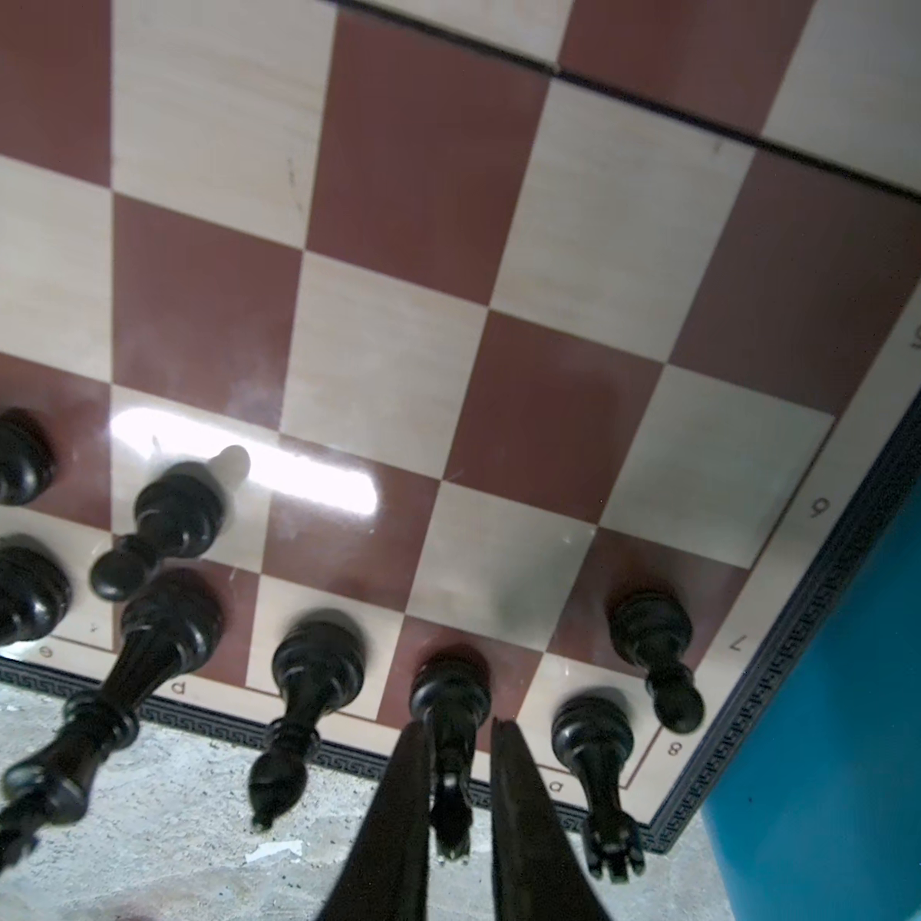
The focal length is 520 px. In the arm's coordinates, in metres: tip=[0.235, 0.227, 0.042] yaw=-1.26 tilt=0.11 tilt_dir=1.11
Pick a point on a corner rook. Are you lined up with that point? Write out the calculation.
Corner rook: pixel (592, 734)
Spot straight below the gripper: (452, 742)
Offset right in the image ≈ 0.029 m
Offset up in the image ≈ -0.010 m
Image right, in the arm's axes = (cos(yaw), sin(yaw)) = (cos(-1.26), sin(-1.26)) = (0.306, -0.952)
Image up, in the arm's axes = (-sin(yaw), cos(yaw)) = (0.952, 0.306)
Move = offset right · image right + offset up · image up = 0.029 · (0.306, -0.952) + (-0.010) · (0.952, 0.306) = (-0.001, -0.031) m
Goal = tip + move = (0.235, 0.227) + (-0.001, -0.031) = (0.234, 0.196) m
Length of the move = √((-0.001)² + (-0.031)²) = 0.031 m
Lined up (within 0.02 m)? 0.031 ≥ 0.02, so no
